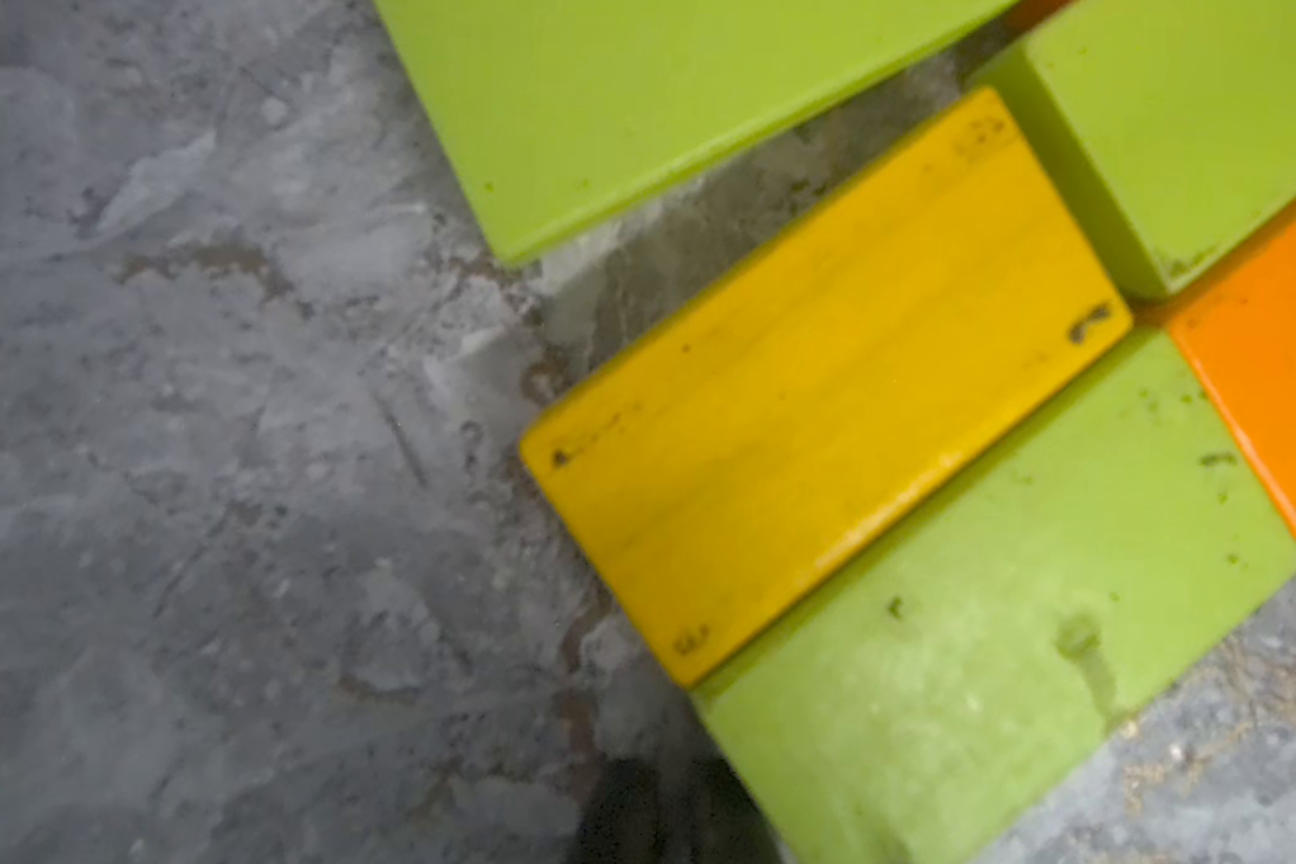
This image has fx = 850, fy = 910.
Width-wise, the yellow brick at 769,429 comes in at 2.9 cm.
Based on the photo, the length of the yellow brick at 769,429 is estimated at 5.9 cm.
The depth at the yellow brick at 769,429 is 8.4 cm.
